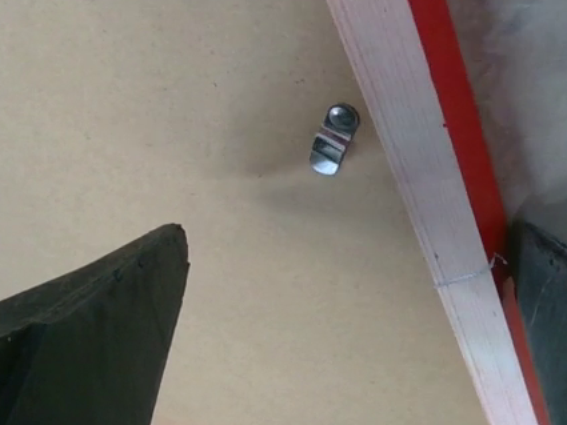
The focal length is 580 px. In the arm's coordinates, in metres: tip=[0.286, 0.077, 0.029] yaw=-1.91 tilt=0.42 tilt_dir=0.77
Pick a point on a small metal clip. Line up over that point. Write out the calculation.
Small metal clip: at (340, 121)
Where the gripper would land: (369, 198)
Error right in the image ≈ -0.008 m
Error up in the image ≈ 0.025 m
Image right, in the arm's axes = (cos(yaw), sin(yaw)) = (cos(-1.91), sin(-1.91)) = (-0.333, -0.943)
Image up, in the arm's axes = (-sin(yaw), cos(yaw)) = (0.943, -0.333)
Move = error right · image right + error up · image up = -0.008 · (-0.333, -0.943) + 0.025 · (0.943, -0.333) = (0.026, -0.001) m
Target = tip + move = (0.286, 0.077) + (0.026, -0.001) = (0.312, 0.076) m
Distance to move = √(0.026² + (-0.001)²) = 0.026 m
Lined up already (within 0.02 m)? 0.026 ≥ 0.02, so no
